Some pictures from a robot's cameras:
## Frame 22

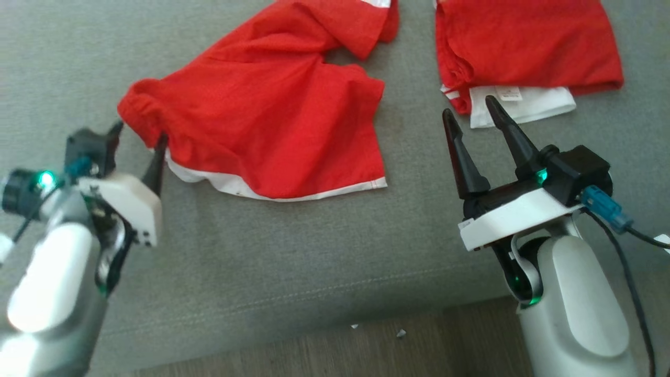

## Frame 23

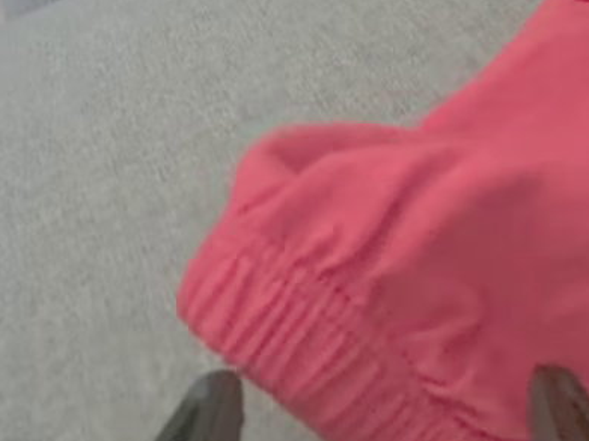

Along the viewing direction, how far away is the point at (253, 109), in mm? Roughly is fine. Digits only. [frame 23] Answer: 226
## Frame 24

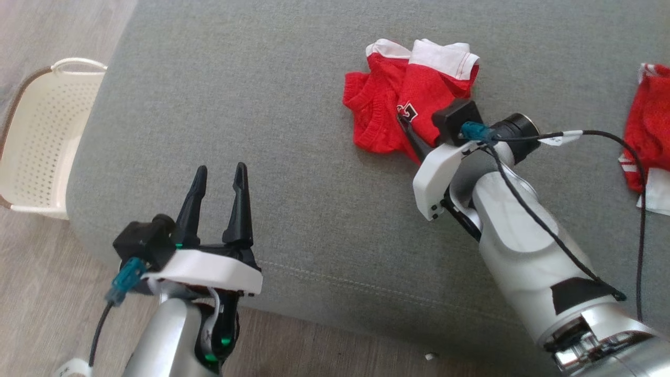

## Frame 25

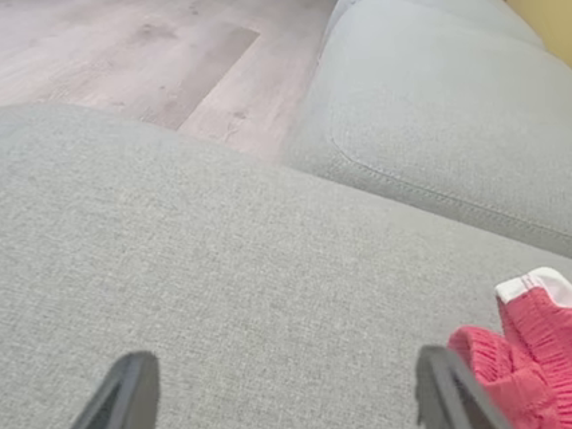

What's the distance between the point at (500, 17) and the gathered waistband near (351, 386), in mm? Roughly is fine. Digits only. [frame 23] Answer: 155
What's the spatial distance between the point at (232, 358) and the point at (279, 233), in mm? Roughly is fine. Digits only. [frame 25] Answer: 122
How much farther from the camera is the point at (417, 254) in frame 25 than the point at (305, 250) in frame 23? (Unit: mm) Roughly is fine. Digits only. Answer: 315
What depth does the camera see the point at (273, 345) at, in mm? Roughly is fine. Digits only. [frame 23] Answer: 103
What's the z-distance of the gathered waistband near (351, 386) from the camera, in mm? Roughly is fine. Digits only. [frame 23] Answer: 102
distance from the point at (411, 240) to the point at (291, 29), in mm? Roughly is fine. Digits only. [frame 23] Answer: 165
